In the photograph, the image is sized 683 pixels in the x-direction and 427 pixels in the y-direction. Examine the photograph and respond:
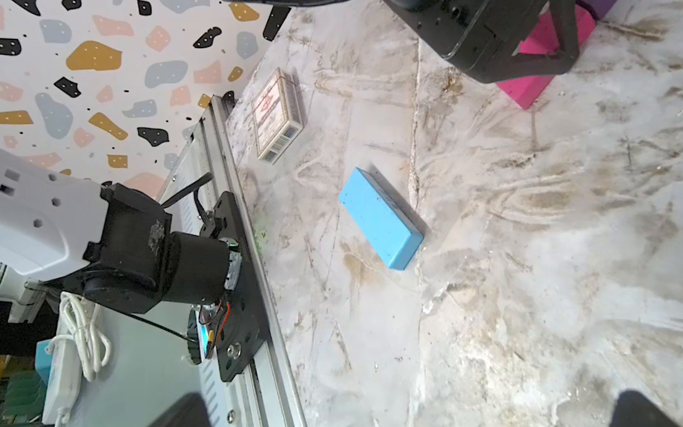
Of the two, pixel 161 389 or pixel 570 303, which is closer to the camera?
pixel 570 303

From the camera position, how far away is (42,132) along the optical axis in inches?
25.41

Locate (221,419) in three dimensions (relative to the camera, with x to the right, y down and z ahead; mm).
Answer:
(-103, 173, 419)

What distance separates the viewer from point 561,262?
7.95 inches

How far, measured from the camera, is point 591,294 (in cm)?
18.7

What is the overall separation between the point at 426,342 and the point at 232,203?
0.32 m

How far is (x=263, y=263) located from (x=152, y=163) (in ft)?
1.24

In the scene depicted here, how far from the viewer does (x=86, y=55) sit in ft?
1.97

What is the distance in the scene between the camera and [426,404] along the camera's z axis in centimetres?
25.0

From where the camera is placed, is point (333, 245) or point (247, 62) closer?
point (333, 245)

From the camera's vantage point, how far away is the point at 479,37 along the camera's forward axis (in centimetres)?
15.6

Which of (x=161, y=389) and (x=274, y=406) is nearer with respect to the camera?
(x=274, y=406)

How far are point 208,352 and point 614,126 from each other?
413mm

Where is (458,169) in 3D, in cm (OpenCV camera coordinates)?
(8.0, -2.8, 26.8)

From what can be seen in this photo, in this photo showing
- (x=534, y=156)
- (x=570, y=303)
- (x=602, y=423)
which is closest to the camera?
(x=602, y=423)

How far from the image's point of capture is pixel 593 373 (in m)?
0.18

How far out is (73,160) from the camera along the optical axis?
68.3cm

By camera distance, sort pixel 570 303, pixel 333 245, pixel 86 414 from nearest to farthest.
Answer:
pixel 570 303 → pixel 333 245 → pixel 86 414

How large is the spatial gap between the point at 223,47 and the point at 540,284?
1.886 ft

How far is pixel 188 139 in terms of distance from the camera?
71.0 centimetres

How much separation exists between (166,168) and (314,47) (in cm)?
37.7

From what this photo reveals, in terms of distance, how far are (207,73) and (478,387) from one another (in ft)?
1.92

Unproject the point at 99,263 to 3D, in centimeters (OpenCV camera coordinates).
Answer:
(-18.5, 3.5, 37.1)
